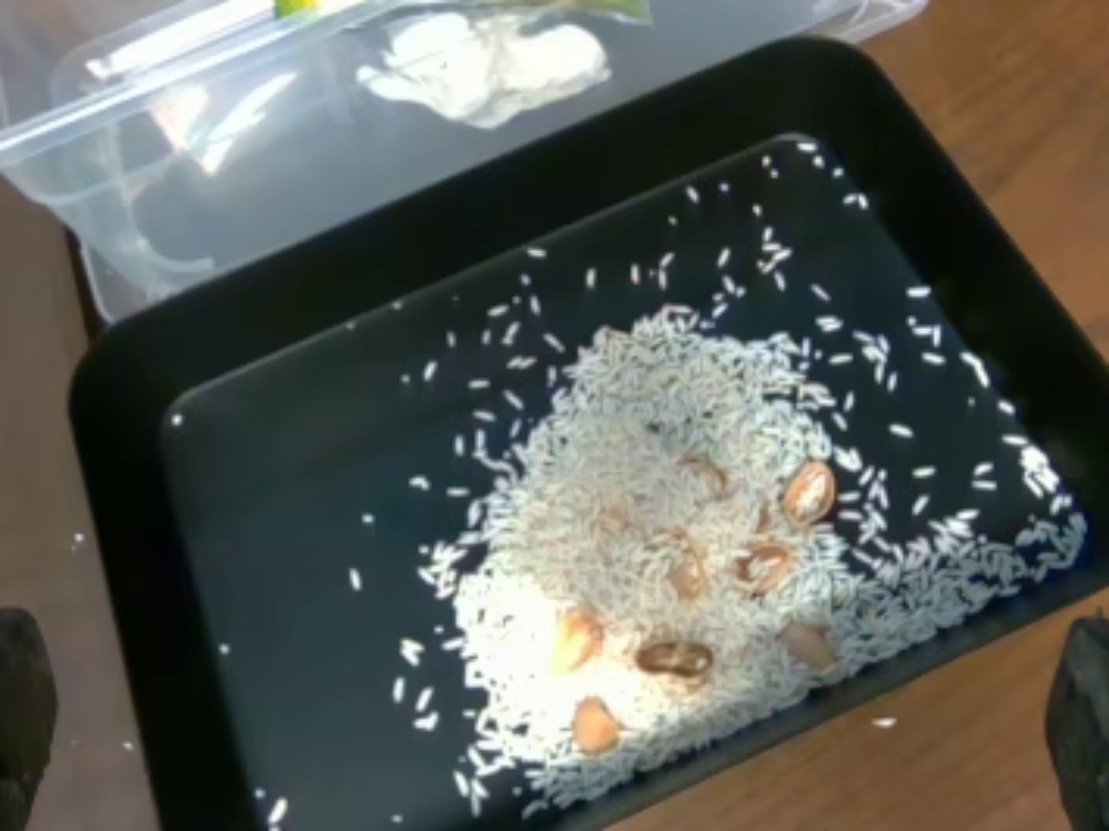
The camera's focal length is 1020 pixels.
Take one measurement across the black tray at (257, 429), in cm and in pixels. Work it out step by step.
Physical size ~ 27.1 cm
Opposite edges: (134, 674), (1039, 282)
Apparent size = sqrt((1039 - 134)**2 + (674 - 282)**2) = 986 px
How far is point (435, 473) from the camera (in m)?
0.313
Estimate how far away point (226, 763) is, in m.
0.279
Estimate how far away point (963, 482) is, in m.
0.291
